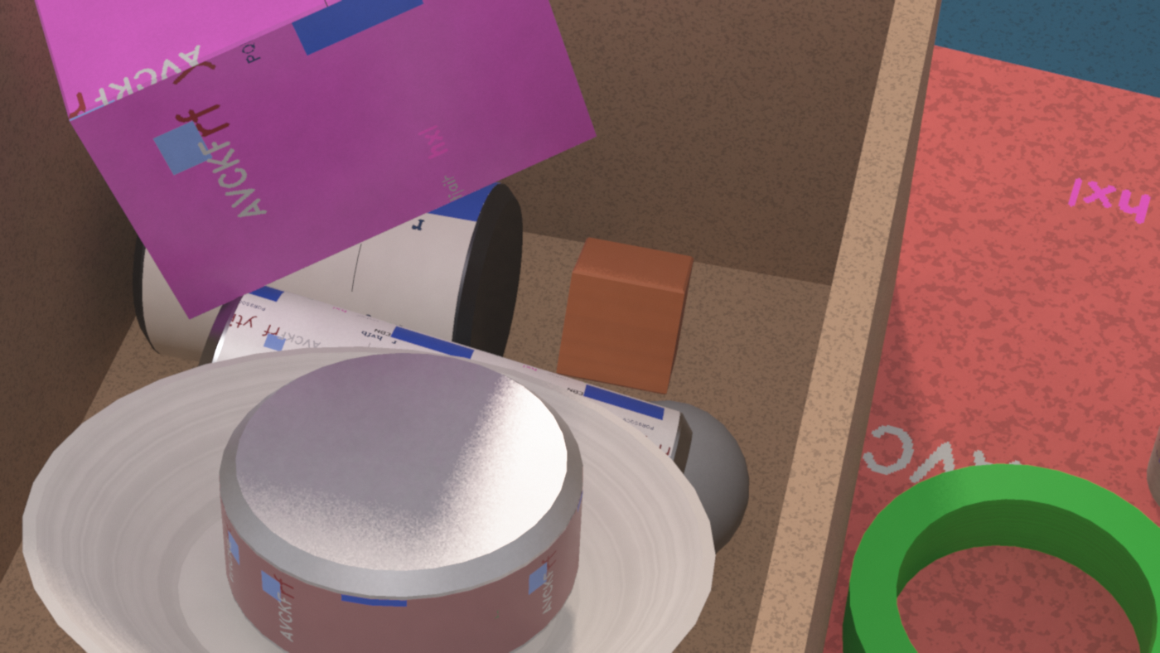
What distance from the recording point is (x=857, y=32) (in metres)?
0.67

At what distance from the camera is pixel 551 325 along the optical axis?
741 millimetres

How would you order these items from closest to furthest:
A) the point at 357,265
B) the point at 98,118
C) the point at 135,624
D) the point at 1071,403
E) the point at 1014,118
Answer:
the point at 135,624 < the point at 98,118 < the point at 357,265 < the point at 1071,403 < the point at 1014,118

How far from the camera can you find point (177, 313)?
2.242 feet

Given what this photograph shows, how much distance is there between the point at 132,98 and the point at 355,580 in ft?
0.47

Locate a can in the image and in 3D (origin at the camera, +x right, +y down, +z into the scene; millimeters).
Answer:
[401, 510], at (-40, 42, 494)

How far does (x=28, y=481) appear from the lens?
67.7 centimetres

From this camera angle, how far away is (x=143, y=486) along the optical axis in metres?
0.54

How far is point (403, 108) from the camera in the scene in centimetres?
57.2

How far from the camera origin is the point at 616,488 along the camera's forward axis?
55.7 centimetres

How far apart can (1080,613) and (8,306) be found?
1.097ft

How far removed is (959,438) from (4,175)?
312mm

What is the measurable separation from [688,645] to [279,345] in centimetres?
16.0

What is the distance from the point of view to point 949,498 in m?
0.67

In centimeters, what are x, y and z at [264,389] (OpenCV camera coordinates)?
(-8.3, 1.7, 57.7)

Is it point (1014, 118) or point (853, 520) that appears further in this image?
point (1014, 118)

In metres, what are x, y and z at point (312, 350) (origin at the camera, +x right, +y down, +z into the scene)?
(-0.072, 0.007, 0.587)

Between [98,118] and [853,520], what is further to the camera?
[853,520]
